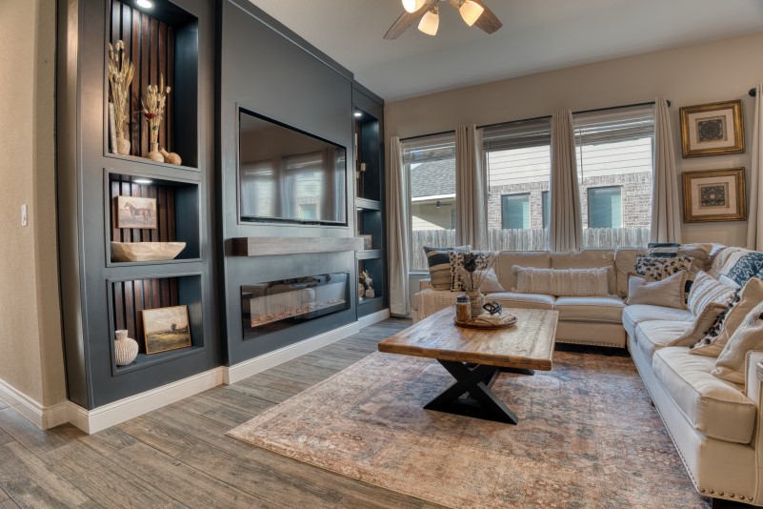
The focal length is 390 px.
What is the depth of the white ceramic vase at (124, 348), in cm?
229.1
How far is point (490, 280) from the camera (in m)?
4.031
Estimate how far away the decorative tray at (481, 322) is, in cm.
242.2
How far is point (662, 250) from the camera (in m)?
3.505
